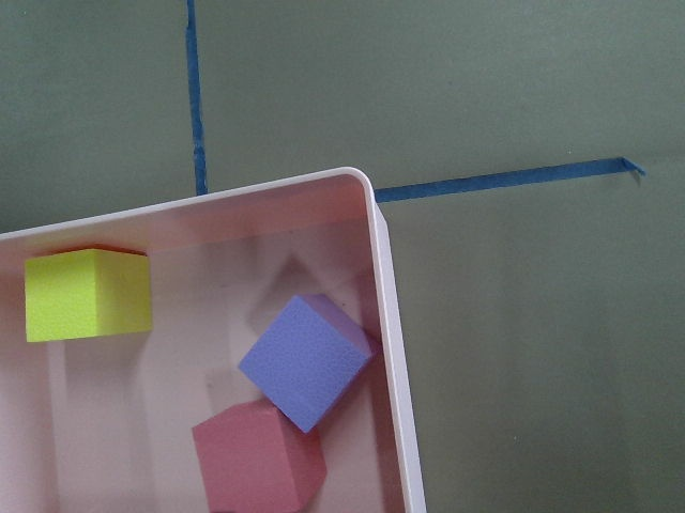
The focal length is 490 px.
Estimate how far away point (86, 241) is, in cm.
34.2
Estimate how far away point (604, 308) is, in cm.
32.3
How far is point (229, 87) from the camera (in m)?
0.40
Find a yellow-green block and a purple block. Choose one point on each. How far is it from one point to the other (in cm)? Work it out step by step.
Yellow-green block: at (87, 293), depth ≈ 34.5 cm
Purple block: at (307, 357), depth ≈ 30.5 cm
Difference in the image plane ≈ 16.1 cm
Depth difference = 34.5 - 30.5 = 4.0 cm
Total distance = √(difference in the image plane² + depth difference²) = √(16.1² + 4.0²) = 16.6 cm
